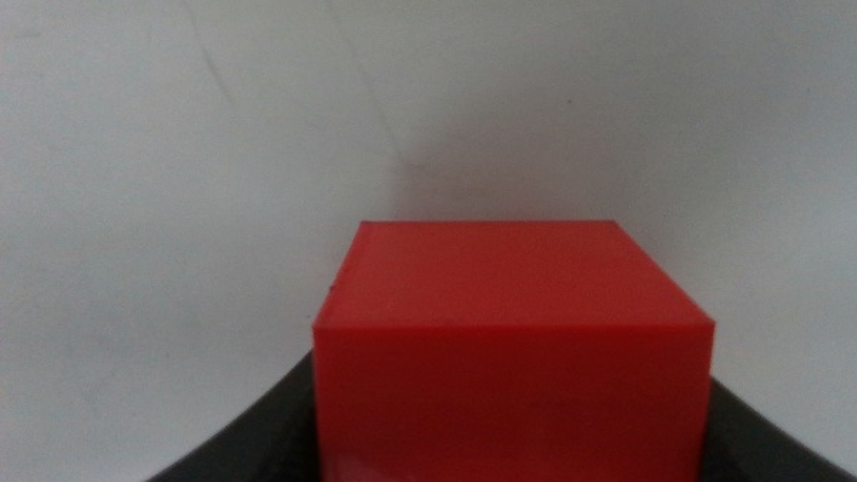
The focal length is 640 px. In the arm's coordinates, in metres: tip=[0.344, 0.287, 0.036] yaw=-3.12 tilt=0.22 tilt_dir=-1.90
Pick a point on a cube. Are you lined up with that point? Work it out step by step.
Cube: pixel (509, 347)
Where the gripper would land: (476, 368)
Gap right in the picture ≈ -0.002 m
Gap up in the picture ≈ 0.023 m
Picture right, in the arm's axes = (cos(yaw), sin(yaw)) = (cos(-3.12), sin(-3.12)) = (-1.000, -0.022)
Picture up, in the arm's axes = (-sin(yaw), cos(yaw)) = (0.022, -1.000)
Move = gap right · picture right + gap up · picture up = -0.002 · (-1.000, -0.022) + 0.023 · (0.022, -1.000) = (0.003, -0.023) m
New position = tip + move = (0.344, 0.287) + (0.003, -0.023) = (0.347, 0.264) m
Length of the move = √(0.003² + (-0.023)²) = 0.023 m
Lined up (within 0.02 m)? 0.023 ≥ 0.02, so no
